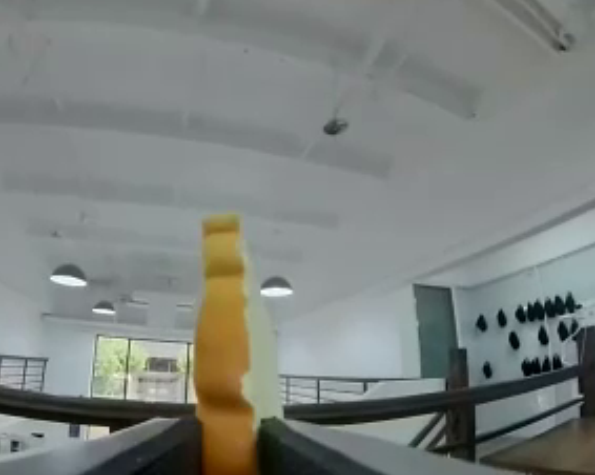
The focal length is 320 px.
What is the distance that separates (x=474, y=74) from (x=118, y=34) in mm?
3270

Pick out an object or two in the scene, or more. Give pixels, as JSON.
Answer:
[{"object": "toast", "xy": [228, 345]}]

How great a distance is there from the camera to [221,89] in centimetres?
297.7

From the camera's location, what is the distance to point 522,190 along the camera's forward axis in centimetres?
280.3

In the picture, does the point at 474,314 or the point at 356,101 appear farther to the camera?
the point at 474,314

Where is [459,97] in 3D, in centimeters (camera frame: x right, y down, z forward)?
(172.3, -145.4, 316.4)

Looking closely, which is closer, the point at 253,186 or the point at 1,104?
the point at 1,104

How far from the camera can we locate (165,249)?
5.49 m

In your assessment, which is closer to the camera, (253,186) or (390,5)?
(390,5)

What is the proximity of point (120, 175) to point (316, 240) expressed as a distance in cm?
344.6

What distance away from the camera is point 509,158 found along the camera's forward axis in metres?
2.92

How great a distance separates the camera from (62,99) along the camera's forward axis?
2.67 metres

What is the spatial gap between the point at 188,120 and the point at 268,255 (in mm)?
3259

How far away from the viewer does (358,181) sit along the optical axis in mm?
4516

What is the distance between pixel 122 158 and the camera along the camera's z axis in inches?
143.04

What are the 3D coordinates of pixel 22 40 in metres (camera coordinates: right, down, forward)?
(-2.323, -1.851, 1.931)

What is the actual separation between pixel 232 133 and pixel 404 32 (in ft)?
6.76

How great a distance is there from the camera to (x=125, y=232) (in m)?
4.98
